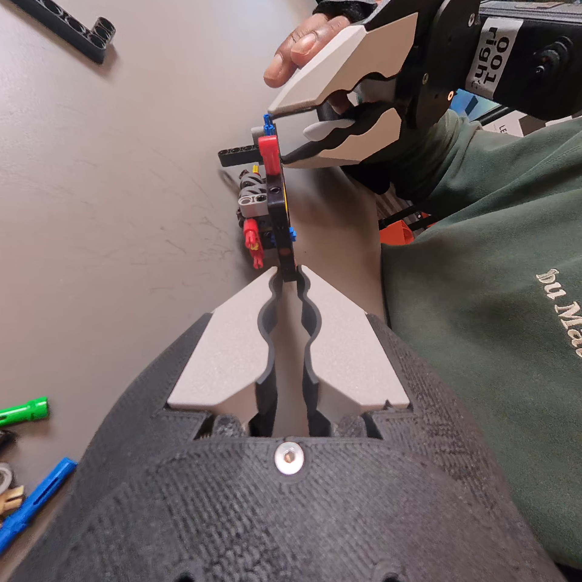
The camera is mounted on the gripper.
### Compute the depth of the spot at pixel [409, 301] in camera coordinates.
0.278 meters.

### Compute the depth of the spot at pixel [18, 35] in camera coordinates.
0.102 meters.

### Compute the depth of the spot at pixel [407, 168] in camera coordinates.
0.354 meters.

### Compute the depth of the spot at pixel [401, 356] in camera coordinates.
0.078 meters.

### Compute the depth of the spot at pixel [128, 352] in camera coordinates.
0.101 meters.

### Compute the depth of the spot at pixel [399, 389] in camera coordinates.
0.068 meters.

